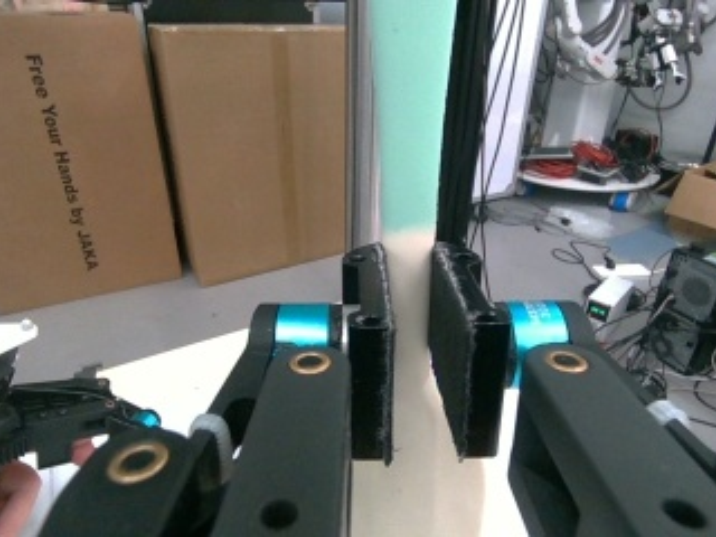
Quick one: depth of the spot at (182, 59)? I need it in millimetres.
1500 millimetres
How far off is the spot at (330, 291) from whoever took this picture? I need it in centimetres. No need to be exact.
187 centimetres
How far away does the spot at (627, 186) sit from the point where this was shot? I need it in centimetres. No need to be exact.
261 centimetres
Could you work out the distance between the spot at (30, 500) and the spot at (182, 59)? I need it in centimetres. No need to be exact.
149 centimetres
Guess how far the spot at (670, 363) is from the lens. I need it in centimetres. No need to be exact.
149 centimetres
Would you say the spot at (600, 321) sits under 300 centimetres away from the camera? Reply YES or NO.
YES
